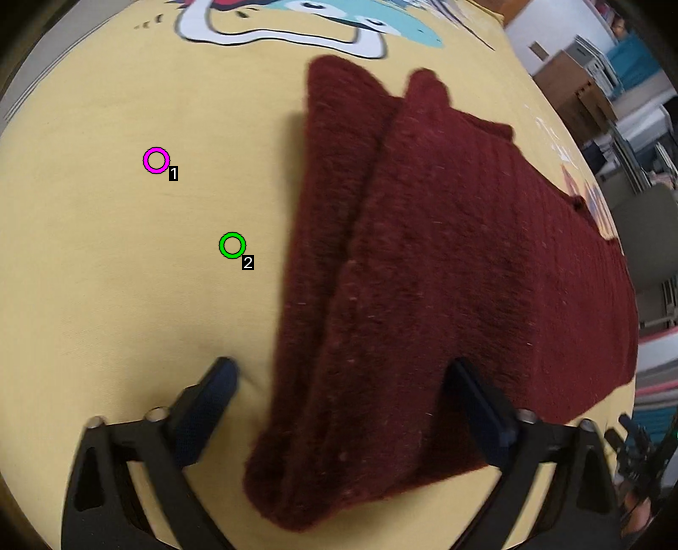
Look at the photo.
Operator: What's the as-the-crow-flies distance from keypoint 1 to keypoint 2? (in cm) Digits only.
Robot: 6.5
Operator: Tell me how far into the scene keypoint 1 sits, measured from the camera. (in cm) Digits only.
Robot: 9.3
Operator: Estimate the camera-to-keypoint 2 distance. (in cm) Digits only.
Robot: 9.7
